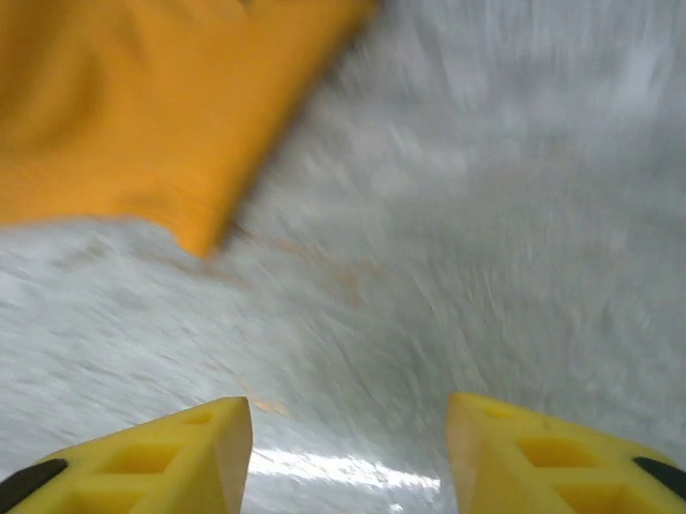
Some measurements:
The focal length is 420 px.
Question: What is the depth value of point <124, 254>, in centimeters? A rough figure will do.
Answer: 15 cm.

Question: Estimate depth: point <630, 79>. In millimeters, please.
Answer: 113 mm.

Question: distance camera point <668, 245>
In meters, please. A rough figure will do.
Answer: 0.11 m.

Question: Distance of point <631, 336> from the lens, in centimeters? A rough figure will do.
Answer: 11 cm.

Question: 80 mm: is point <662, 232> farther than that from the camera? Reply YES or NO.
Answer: YES.

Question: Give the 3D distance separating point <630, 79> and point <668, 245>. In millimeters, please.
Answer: 46 mm.

